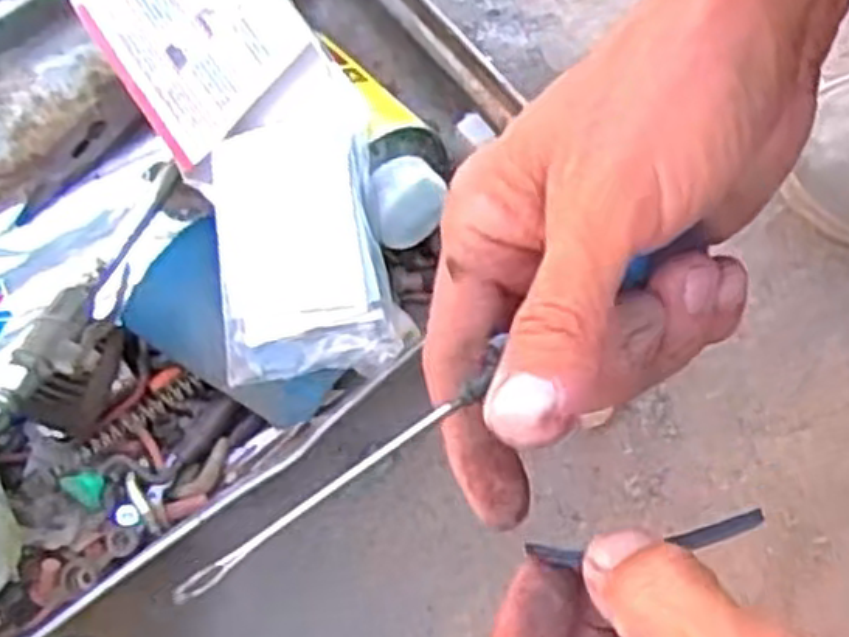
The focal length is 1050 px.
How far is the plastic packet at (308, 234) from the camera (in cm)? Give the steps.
Edges: (296, 116), (326, 369)
Physical span: about 10.6 cm
Span in the image = sqrt((326 - 296)^2 + (369 - 116)^2) = 255 px
Depth = focal length * physical span / span in the image = 1050 * 10.6 / 255 = 43.6 cm
